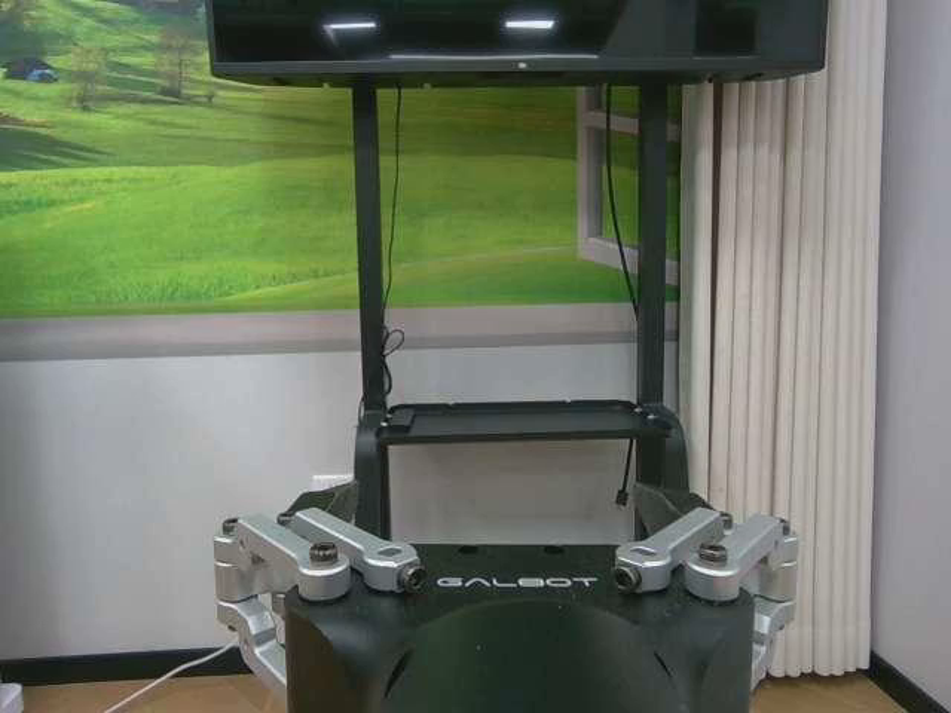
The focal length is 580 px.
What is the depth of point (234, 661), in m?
1.206
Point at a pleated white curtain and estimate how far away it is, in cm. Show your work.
Position in the image: (773, 329)
Edge pixels: (687, 334), (875, 339)
Size in pixels = √((875 - 687)² + (339 - 334)²) = 188 px
Actual size ≈ 36.0 cm
Depth = focal length × actual size / size in pixels = 580 × 36.0 / 188 = 111.1 cm
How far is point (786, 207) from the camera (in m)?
1.053
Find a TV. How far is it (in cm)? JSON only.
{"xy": [513, 36], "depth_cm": 88.6}
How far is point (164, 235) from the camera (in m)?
1.127
